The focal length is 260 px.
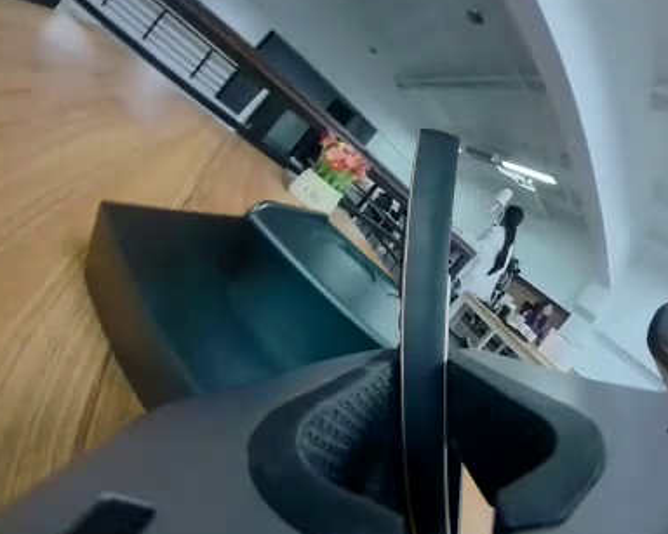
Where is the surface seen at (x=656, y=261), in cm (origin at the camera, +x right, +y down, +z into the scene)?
(511.1, 18.7, 222.8)

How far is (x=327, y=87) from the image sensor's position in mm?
5314

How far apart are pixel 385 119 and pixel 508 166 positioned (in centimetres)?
332.8

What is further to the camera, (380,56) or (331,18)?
(380,56)

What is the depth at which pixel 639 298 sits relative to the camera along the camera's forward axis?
242.4 centimetres

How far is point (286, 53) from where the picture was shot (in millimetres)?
4761

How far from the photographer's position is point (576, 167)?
147.7 cm

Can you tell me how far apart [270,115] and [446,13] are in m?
3.697

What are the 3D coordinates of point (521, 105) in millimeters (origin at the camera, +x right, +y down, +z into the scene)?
(2742, -2490, 2832)

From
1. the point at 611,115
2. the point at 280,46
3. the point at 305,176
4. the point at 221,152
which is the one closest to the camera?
the point at 221,152

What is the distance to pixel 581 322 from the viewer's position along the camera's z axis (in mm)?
3195

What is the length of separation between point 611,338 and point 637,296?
849 millimetres

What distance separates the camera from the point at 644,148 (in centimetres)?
135.3

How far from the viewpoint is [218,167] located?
496 millimetres

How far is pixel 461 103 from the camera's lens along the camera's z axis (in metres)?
4.105

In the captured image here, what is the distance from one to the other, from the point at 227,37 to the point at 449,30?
388.3cm

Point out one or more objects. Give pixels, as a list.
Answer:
- container (213, 294)
- remote (428, 301)

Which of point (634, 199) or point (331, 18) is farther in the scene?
point (331, 18)
